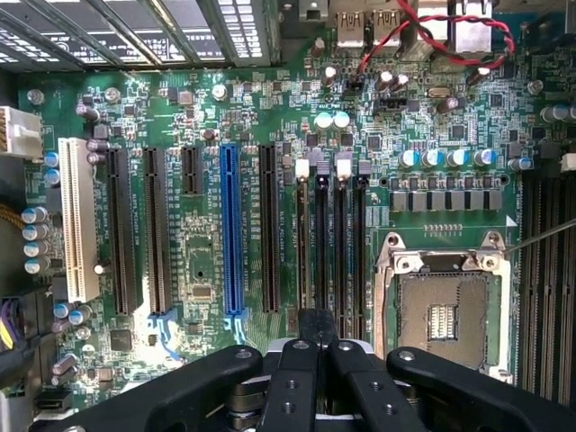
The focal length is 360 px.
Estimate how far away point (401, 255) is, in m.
0.195
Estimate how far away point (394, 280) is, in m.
0.199
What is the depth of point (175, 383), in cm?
8.8
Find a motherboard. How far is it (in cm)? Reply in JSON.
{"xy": [219, 202], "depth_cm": 19.8}
